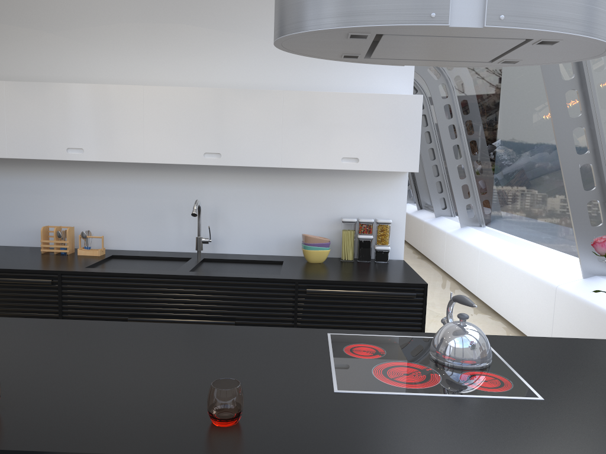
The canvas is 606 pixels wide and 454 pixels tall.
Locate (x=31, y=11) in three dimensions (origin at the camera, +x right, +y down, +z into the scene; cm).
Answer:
(-196, -156, 379)

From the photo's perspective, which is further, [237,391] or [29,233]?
[29,233]

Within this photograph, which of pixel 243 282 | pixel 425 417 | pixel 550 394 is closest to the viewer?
pixel 425 417

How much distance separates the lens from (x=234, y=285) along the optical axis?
319 cm

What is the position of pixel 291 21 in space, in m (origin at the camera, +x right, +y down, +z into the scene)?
(-0.04, -0.63, 1.61)

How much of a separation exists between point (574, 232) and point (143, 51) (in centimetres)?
362

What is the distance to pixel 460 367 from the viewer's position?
183 cm

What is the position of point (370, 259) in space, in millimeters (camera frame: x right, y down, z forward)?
(488, 234, 3814)

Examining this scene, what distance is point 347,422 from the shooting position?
1.41 meters

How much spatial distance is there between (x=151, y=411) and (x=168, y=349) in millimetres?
483

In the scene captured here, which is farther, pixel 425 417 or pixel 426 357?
pixel 426 357

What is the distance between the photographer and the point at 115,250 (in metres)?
3.95

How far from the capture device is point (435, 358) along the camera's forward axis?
1.90m

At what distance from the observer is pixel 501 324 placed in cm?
533

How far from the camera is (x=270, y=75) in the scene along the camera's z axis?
383 centimetres

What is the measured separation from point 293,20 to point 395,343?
1245 millimetres

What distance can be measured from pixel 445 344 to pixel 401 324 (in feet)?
4.42

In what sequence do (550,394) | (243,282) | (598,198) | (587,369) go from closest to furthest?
(550,394), (587,369), (243,282), (598,198)

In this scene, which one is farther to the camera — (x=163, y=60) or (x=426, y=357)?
(x=163, y=60)

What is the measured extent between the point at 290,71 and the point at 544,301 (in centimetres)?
287

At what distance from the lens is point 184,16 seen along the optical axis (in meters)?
3.78

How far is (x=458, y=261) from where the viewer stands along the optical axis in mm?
7052

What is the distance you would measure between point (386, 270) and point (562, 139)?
187cm
